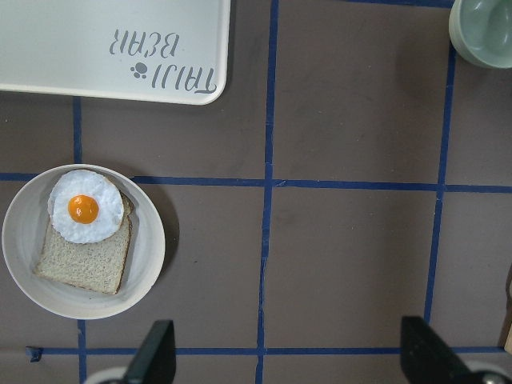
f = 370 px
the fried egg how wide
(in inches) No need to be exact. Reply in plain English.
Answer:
The estimated width of the fried egg is 4 inches.
